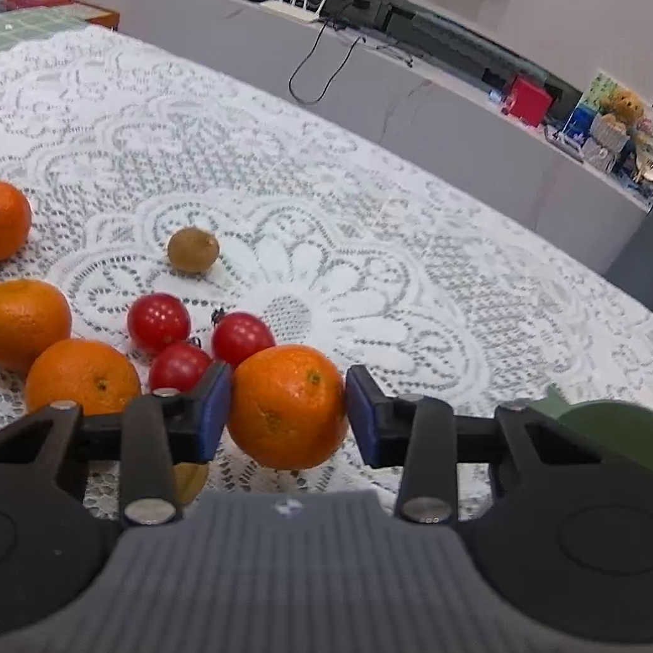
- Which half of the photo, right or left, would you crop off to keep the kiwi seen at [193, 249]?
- Right
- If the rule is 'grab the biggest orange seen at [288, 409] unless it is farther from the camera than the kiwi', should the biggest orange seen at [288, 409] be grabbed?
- Yes
